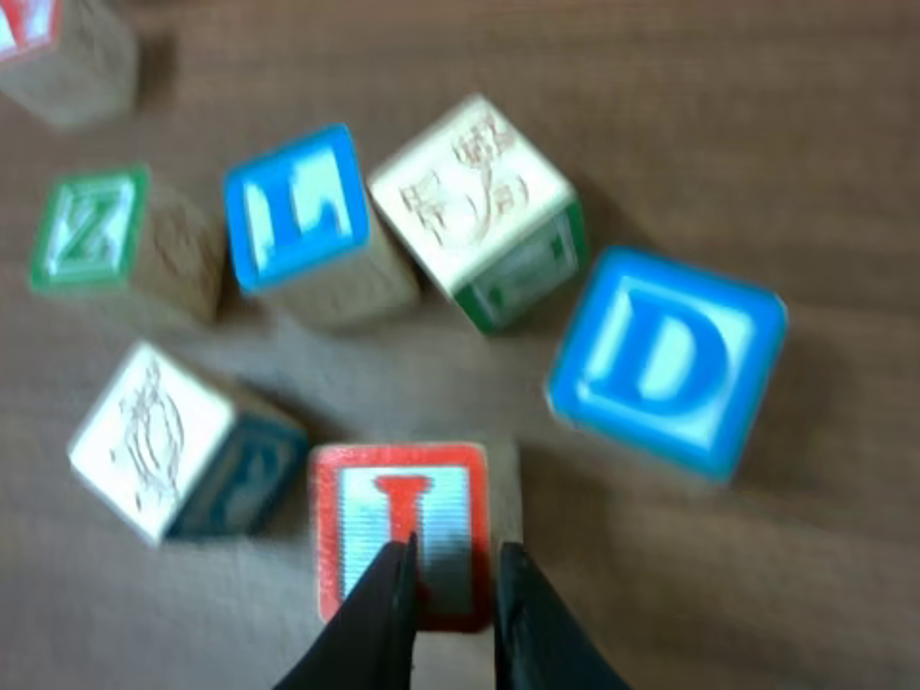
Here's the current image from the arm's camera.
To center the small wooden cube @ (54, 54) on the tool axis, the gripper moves 11.6cm to the left and 7.3cm up.
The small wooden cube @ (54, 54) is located 18.4cm from the end effector's fingertips.
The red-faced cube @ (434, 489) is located 1.4cm from the end effector's fingertips.
